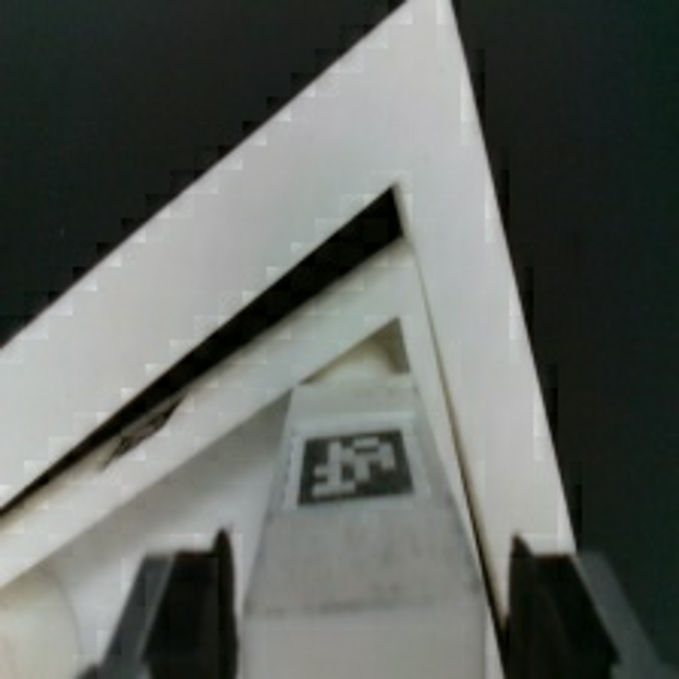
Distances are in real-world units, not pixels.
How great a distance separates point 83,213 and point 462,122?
11.2cm

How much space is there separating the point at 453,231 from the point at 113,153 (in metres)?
0.101

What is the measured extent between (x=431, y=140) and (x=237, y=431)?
7.8 centimetres

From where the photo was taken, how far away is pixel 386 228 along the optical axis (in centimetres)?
14.0

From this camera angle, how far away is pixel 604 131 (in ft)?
0.466

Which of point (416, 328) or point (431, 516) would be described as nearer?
point (431, 516)

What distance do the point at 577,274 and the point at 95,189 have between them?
14.6 centimetres

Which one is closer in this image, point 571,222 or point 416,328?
point 416,328

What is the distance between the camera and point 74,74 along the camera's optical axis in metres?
0.142

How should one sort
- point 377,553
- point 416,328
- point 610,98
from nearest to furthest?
point 377,553 < point 416,328 < point 610,98

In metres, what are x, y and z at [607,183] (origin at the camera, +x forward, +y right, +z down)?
(0.143, 0.078, -0.025)

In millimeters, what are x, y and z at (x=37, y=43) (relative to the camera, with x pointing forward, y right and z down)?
(141, -90, -48)

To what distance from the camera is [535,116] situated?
14.2 cm

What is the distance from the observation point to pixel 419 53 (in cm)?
11.4

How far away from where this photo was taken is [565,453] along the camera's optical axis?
0.151 metres

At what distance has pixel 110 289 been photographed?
4.76 inches

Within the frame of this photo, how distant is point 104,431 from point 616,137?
0.159m

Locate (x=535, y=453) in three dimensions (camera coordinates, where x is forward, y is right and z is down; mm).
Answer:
(122, 48, 17)

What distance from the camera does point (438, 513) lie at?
0.272 ft

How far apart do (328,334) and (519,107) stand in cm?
7.0

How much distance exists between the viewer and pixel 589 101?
14.1cm

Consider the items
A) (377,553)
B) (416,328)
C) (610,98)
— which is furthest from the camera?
(610,98)
